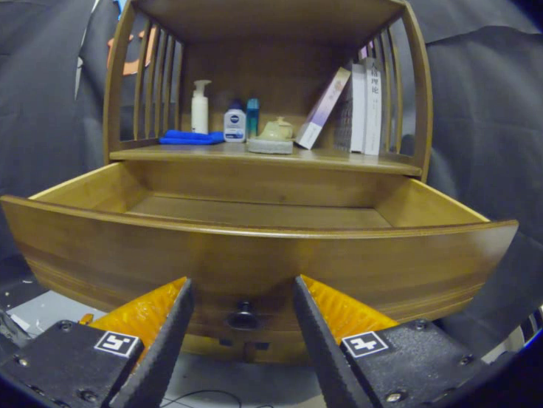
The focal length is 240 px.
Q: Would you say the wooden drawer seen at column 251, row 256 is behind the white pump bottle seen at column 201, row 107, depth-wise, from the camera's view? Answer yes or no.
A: no
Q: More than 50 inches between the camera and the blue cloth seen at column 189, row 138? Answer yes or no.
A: no
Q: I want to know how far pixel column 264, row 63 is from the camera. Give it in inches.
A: 22.6 inches
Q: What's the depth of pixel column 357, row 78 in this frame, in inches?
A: 17.8 inches
